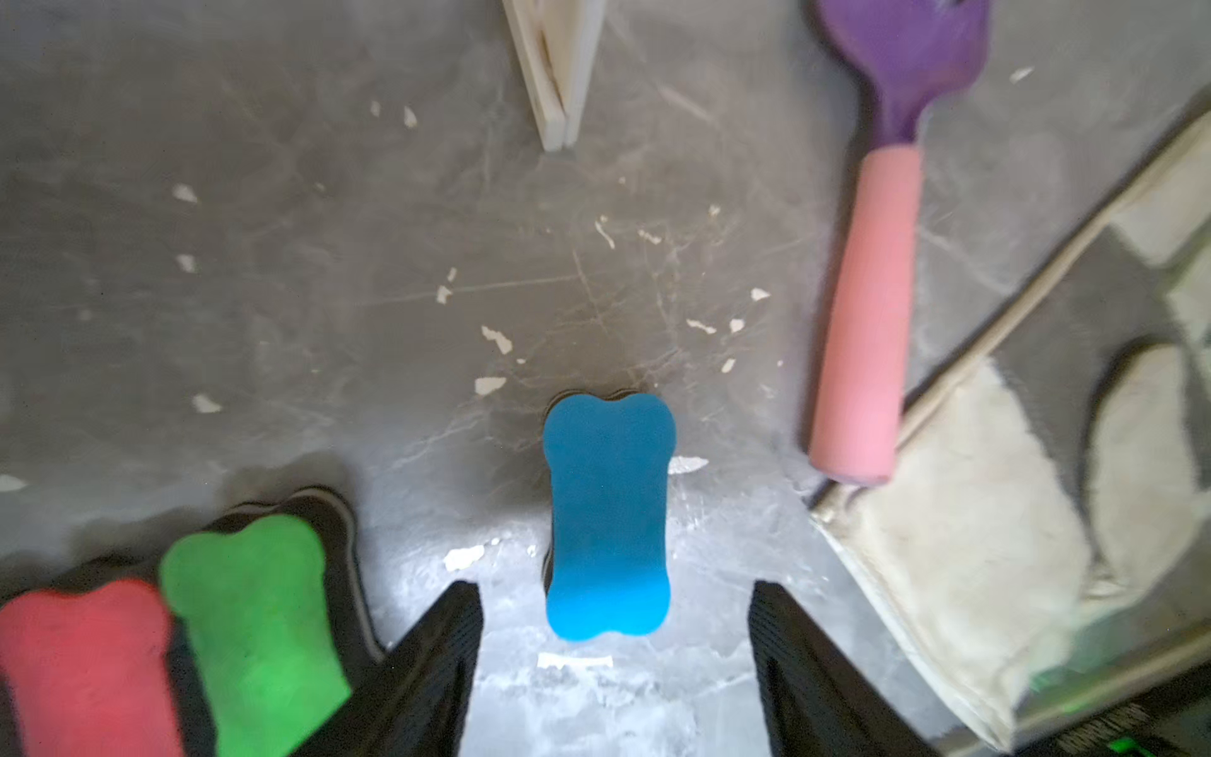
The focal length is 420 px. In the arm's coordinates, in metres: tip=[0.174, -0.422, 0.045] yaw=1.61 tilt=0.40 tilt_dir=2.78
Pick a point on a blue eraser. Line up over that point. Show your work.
Blue eraser: at (607, 518)
Where the gripper would land: (591, 537)
Gap right in the picture ≈ 0.004 m
Gap up in the picture ≈ 0.005 m
Picture right, in the arm's axes = (cos(yaw), sin(yaw)) = (cos(1.61), sin(1.61)) = (-0.039, 0.999)
Picture up, in the arm's axes = (-sin(yaw), cos(yaw)) = (-0.999, -0.039)
Move = gap right · picture right + gap up · picture up = 0.004 · (-0.039, 0.999) + 0.005 · (-0.999, -0.039) = (-0.005, 0.004) m
Goal = tip + move = (0.174, -0.422) + (-0.005, 0.004) = (0.169, -0.418) m
Distance to move = √((-0.005)² + 0.004²) = 0.006 m
Lined up before moving (within 0.02 m)? 0.006 < 0.02, so yes
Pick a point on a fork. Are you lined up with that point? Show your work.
Fork: at (865, 329)
Where the gripper would land: (591, 537)
Gap right in the picture ≈ 0.092 m
Gap up in the picture ≈ 0.056 m
Picture right, in the arm's axes = (cos(yaw), sin(yaw)) = (cos(1.61), sin(1.61)) = (-0.039, 0.999)
Picture up, in the arm's axes = (-sin(yaw), cos(yaw)) = (-0.999, -0.039)
Move = gap right · picture right + gap up · picture up = 0.092 · (-0.039, 0.999) + 0.056 · (-0.999, -0.039) = (-0.060, 0.090) m
Goal = tip + move = (0.174, -0.422) + (-0.060, 0.090) = (0.114, -0.332) m
Distance to move = √((-0.060)² + 0.090²) = 0.108 m
Lined up (within 0.02 m)? 0.108 ≥ 0.02, so no
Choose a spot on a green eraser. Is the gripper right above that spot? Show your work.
Green eraser: at (257, 616)
Where the gripper would land: (591, 537)
Gap right in the picture ≈ -0.092 m
Gap up in the picture ≈ -0.014 m
Picture right, in the arm's axes = (cos(yaw), sin(yaw)) = (cos(1.61), sin(1.61)) = (-0.039, 0.999)
Picture up, in the arm's axes = (-sin(yaw), cos(yaw)) = (-0.999, -0.039)
Move = gap right · picture right + gap up · picture up = -0.092 · (-0.039, 0.999) + (-0.014) · (-0.999, -0.039) = (0.018, -0.091) m
Goal = tip + move = (0.174, -0.422) + (0.018, -0.091) = (0.192, -0.513) m
Distance to move = √(0.018² + (-0.091)²) = 0.093 m
Lined up (within 0.02 m)? 0.093 ≥ 0.02, so no
